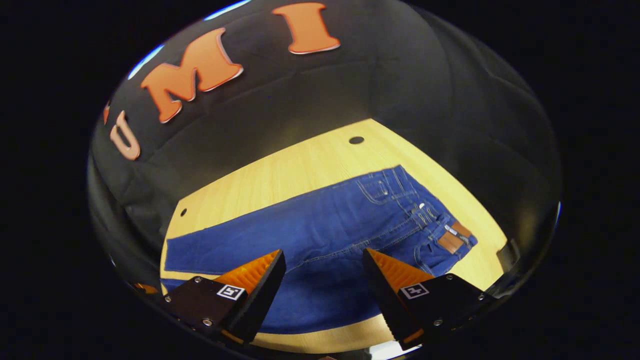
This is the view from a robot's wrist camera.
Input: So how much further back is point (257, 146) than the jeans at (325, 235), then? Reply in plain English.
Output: It's 30.3 cm farther away.
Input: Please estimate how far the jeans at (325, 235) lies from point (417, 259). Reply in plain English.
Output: roughly 18.6 cm
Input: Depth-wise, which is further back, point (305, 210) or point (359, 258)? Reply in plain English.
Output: My answer is point (305, 210).
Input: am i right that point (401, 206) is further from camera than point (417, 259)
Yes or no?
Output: yes
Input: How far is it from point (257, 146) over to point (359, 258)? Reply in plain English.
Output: About 58.7 cm, straight-line.
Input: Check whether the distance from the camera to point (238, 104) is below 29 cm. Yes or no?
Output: no
